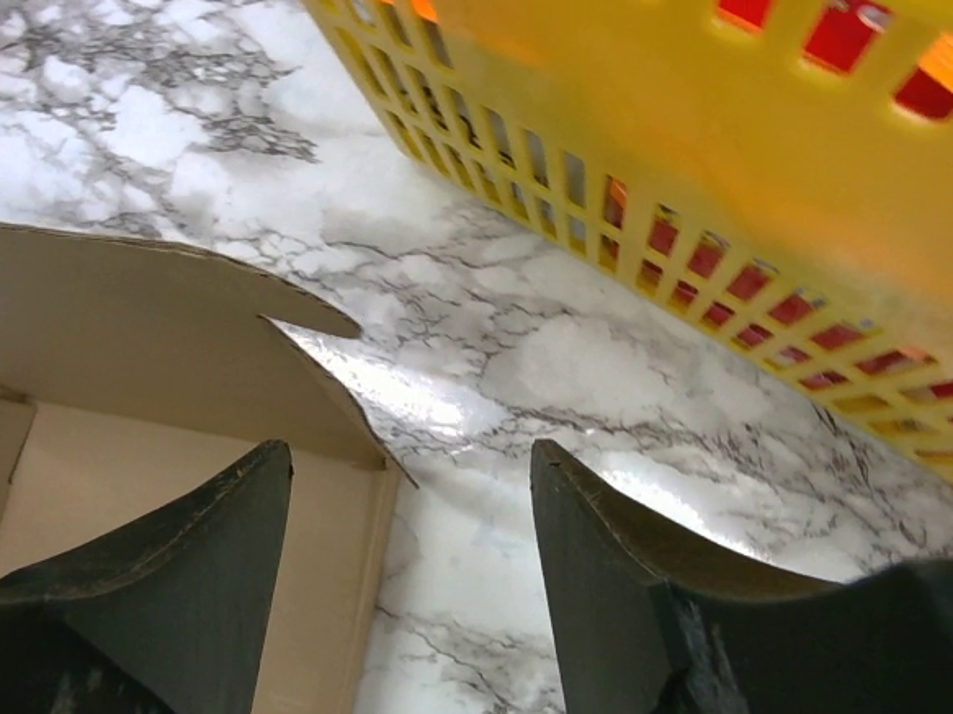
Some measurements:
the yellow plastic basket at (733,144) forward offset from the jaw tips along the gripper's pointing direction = 41 millimeters
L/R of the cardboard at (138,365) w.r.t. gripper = left
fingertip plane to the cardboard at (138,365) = 52 millimeters
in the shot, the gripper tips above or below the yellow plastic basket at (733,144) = below
